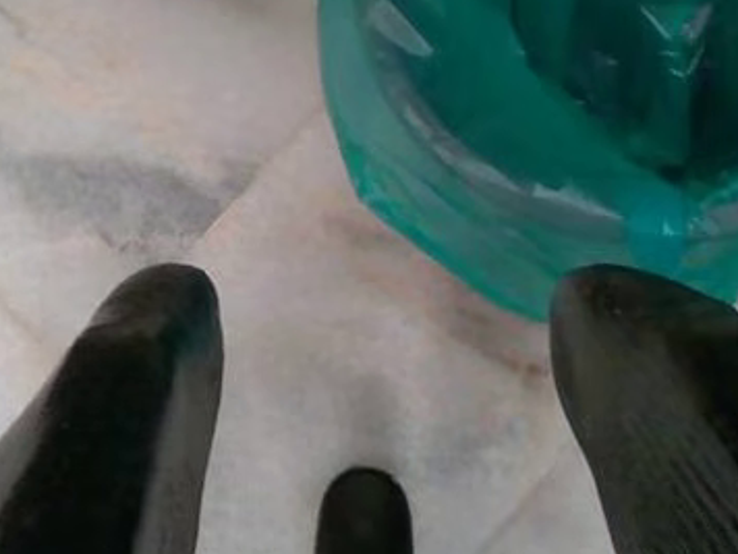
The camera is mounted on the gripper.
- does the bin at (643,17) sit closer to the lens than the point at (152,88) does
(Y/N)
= Y
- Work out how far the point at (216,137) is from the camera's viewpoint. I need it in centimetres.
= 69.0
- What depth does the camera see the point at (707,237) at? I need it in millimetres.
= 382
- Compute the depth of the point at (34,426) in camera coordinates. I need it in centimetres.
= 6.2
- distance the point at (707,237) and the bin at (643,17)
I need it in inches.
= 9.0
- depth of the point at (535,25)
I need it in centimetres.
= 49.7
